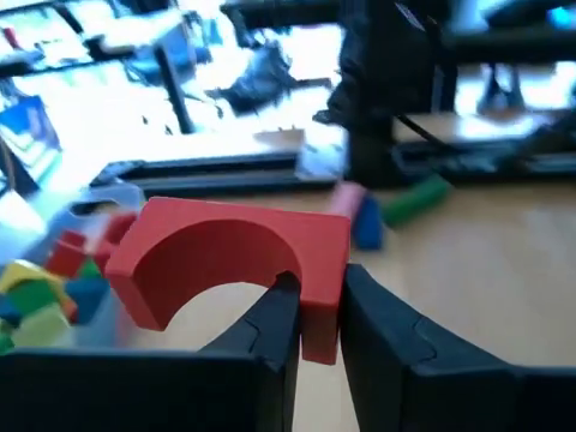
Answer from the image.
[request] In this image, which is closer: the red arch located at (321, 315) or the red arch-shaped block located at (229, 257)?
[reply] red arch
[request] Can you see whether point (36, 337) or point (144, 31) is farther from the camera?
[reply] point (144, 31)
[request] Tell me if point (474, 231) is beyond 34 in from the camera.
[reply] No.
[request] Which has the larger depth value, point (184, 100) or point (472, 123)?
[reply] point (184, 100)
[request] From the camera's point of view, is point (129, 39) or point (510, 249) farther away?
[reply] point (129, 39)
